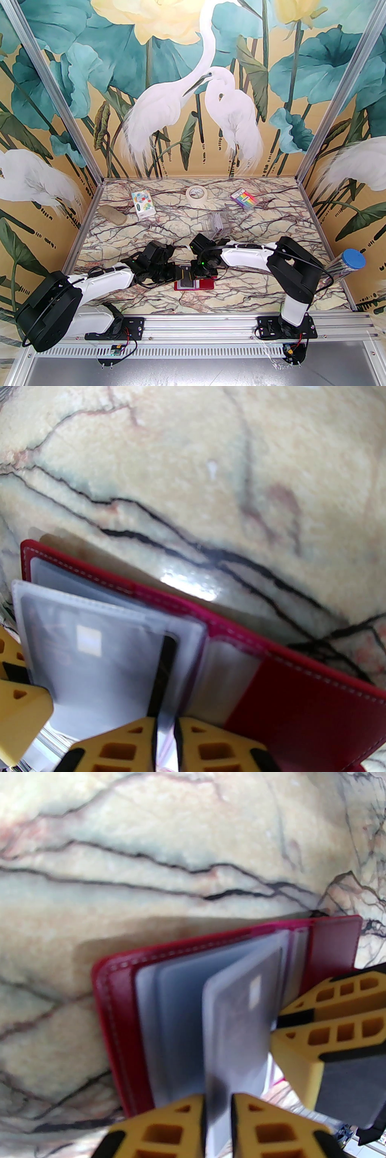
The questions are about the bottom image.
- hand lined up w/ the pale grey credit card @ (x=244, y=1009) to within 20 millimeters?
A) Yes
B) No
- B)
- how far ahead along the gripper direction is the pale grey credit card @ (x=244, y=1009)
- 1.3 centimeters
